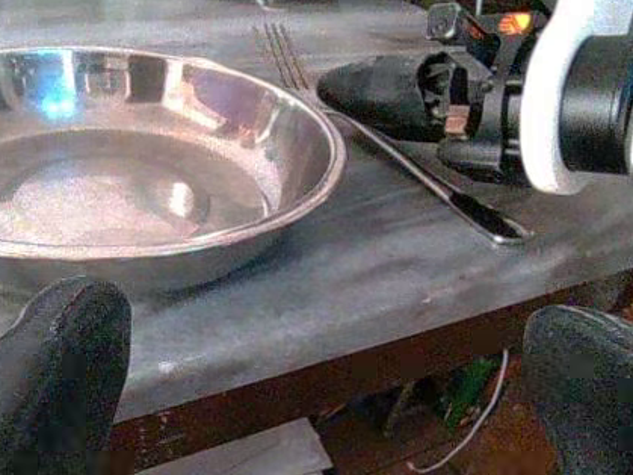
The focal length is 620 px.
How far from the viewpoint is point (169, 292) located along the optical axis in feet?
0.619

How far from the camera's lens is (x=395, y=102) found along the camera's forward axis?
270 mm

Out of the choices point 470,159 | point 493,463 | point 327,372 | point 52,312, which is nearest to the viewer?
point 52,312

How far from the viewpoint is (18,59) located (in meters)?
0.241

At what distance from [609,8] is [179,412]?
191 millimetres

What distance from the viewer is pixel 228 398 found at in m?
0.182

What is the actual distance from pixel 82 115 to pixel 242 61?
149 millimetres

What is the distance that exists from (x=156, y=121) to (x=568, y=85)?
0.513 feet

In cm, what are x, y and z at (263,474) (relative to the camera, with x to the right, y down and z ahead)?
(-5.7, 25.5, 64.1)

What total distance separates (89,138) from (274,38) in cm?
22.7

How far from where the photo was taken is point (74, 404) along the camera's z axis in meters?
0.073

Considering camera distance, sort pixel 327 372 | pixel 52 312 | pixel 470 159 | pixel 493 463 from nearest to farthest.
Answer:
pixel 52 312 → pixel 327 372 → pixel 470 159 → pixel 493 463

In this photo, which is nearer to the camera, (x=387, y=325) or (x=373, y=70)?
(x=387, y=325)

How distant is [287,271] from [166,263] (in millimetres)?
53

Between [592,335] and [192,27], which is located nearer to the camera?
[592,335]

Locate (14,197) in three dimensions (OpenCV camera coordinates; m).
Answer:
(-0.107, -0.014, 0.212)

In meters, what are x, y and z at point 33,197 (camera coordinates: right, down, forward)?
(-0.101, -0.014, 0.215)

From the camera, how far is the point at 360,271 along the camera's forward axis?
213 millimetres

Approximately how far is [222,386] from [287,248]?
0.059 meters

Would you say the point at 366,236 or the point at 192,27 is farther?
the point at 192,27

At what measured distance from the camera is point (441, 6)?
0.733 ft

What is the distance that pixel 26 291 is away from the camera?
166mm

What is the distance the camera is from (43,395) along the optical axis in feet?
0.216
